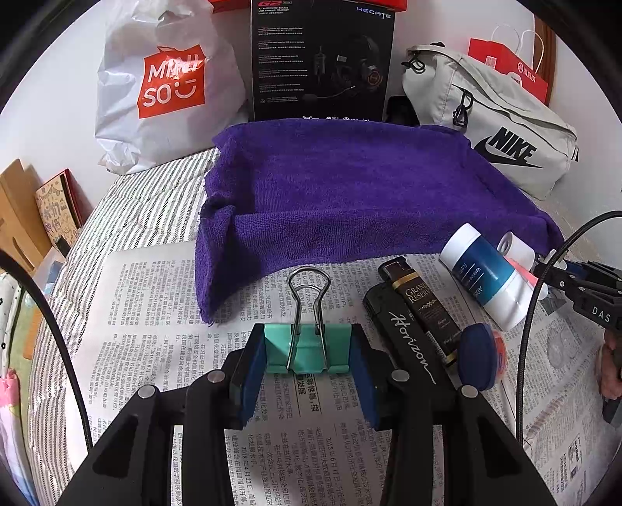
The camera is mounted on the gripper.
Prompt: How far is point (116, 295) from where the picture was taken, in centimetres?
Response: 13.1 cm.

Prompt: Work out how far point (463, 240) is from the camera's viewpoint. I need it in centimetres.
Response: 13.2 cm.

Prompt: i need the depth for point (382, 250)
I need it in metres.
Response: 0.153 m.

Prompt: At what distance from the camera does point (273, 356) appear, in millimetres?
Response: 107 mm.

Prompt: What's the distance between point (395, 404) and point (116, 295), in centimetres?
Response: 18.0 cm.

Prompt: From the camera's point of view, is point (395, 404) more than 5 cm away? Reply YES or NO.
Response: YES.

